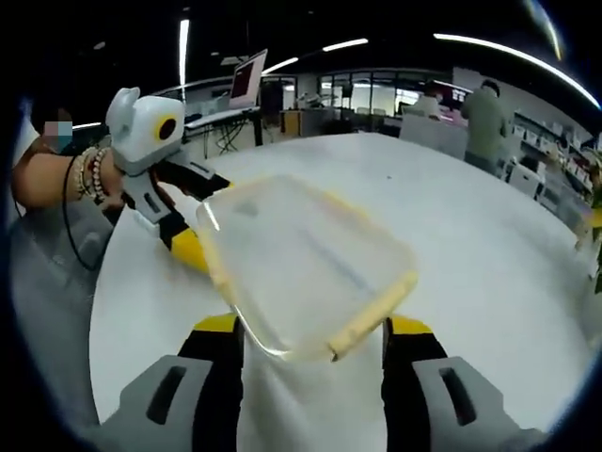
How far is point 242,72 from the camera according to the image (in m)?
0.652

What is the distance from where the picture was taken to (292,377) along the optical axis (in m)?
0.114

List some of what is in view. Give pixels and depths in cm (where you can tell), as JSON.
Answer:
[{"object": "container", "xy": [301, 264]}, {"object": "laptop", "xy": [246, 77], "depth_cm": 62.3}, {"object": "yellow latch", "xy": [372, 315]}]

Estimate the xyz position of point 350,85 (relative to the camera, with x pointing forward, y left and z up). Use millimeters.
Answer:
(4265, -1121, 3876)

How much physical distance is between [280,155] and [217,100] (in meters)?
5.944

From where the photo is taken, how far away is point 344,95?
14.378 ft

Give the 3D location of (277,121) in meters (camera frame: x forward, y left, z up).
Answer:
(5.117, 0.914, 3.096)

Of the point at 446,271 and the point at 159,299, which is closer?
the point at 159,299

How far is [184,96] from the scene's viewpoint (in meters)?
4.435

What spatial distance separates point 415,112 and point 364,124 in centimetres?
332.1

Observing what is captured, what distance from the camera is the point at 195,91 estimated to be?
177.07 inches

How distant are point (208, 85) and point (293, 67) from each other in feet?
9.082

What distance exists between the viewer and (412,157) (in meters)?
0.596

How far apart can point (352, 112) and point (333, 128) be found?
693mm

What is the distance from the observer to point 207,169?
0.682 ft

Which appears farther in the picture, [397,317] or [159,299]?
[159,299]

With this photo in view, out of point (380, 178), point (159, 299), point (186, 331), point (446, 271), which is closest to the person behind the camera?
point (186, 331)

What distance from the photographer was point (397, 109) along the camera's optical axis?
13.788 feet
